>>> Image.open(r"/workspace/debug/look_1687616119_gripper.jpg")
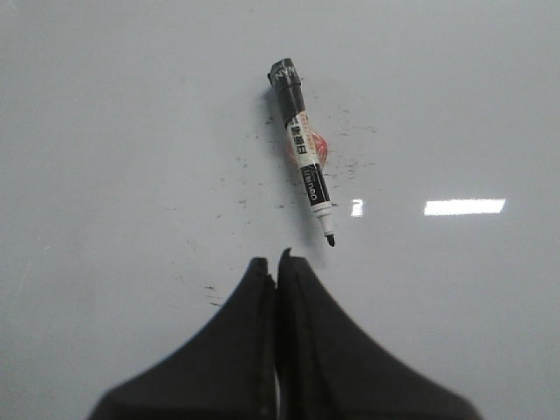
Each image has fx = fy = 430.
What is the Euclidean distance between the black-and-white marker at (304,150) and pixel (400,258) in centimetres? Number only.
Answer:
10.8
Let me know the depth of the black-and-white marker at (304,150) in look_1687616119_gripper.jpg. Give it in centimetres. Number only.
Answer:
29.3
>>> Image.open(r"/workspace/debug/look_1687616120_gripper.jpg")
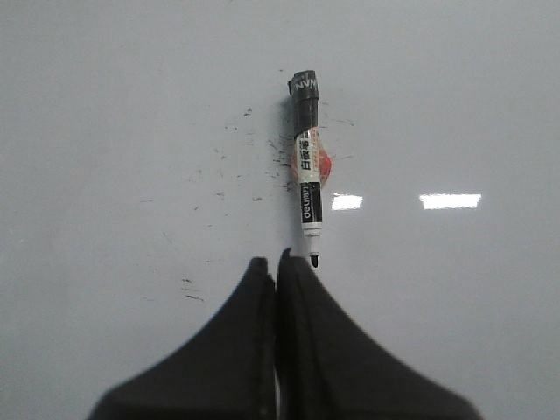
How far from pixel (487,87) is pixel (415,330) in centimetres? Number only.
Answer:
18.9
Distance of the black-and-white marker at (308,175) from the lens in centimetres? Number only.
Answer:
29.8
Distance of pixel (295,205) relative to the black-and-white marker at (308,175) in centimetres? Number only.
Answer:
3.6
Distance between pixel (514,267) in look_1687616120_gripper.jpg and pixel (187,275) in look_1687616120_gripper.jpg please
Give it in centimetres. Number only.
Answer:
24.0
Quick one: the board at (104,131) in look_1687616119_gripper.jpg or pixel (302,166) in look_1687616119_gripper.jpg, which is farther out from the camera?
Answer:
board at (104,131) in look_1687616119_gripper.jpg
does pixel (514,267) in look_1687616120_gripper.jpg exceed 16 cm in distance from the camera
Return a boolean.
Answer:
true
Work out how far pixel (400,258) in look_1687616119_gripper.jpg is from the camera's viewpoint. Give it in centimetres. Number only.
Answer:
31.6
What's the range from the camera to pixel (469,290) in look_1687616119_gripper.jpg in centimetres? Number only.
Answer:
31.0
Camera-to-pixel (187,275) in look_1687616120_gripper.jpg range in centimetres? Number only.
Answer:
32.6
